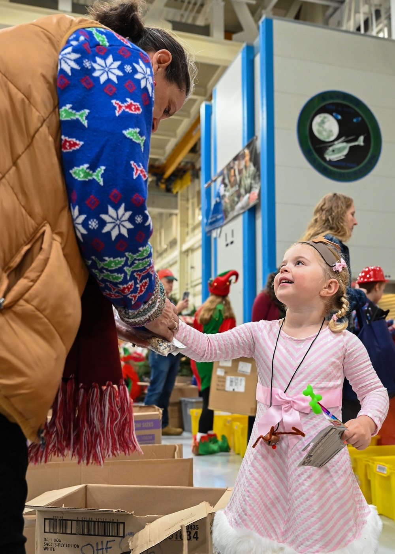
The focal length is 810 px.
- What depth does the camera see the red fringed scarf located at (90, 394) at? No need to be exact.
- Close to 224 centimetres.
